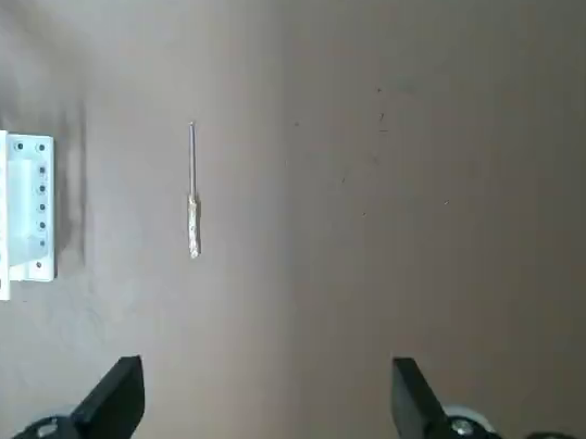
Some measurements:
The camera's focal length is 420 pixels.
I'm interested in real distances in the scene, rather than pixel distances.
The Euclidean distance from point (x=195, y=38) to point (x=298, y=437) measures 60.3 centimetres.
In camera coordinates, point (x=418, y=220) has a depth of 58.3 centimetres.
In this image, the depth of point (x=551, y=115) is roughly 55.0 centimetres.
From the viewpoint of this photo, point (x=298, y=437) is 63.8 centimetres away.
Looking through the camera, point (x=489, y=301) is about 58.7 centimetres away.
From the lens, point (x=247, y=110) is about 58.6 centimetres away.
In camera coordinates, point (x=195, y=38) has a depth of 58.1 centimetres.
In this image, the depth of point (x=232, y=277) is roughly 61.8 centimetres.
